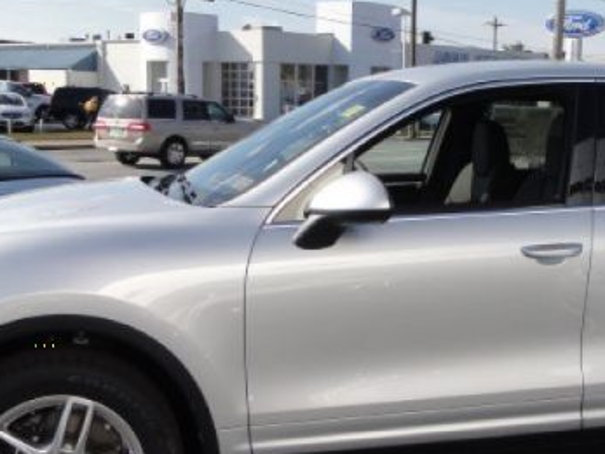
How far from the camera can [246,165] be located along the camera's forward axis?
11.9 feet

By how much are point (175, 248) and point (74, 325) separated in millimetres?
400

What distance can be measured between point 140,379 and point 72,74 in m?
65.1

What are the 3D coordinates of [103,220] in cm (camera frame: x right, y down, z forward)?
(-67, -2, 320)

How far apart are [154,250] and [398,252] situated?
2.66 feet

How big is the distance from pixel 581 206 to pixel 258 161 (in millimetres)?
1229

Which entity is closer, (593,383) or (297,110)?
(593,383)

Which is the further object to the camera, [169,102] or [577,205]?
[169,102]

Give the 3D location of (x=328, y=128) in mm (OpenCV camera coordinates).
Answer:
(102, -369, 3493)

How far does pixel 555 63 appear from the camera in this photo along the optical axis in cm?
364

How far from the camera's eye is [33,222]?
10.6 ft

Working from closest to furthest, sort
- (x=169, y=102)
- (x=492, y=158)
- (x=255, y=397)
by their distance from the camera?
(x=255, y=397) < (x=492, y=158) < (x=169, y=102)

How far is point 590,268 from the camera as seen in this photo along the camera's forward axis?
326 centimetres

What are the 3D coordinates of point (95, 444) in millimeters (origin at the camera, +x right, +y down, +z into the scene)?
(-687, 726, 3141)

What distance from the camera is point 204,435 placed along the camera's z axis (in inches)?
123

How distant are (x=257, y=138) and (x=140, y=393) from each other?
132 cm

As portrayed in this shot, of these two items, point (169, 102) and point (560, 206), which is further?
point (169, 102)

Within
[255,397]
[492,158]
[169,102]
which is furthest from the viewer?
[169,102]

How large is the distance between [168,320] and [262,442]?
0.53m

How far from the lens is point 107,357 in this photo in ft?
10.2

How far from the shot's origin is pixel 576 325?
10.7 feet

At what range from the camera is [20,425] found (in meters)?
3.11

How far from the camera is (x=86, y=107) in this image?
151 feet
